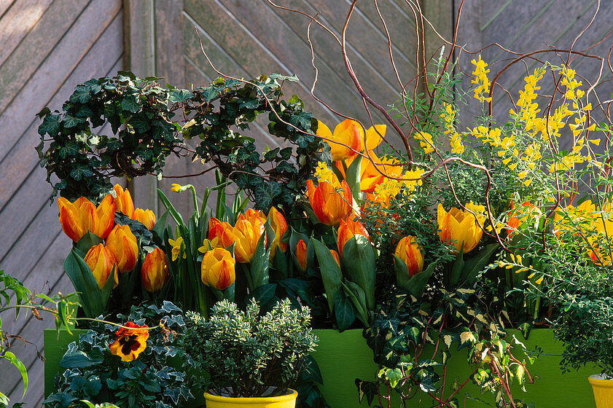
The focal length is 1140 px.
* **the green planter box located at (361,365) depth from viewpoint:** 1.6 m.
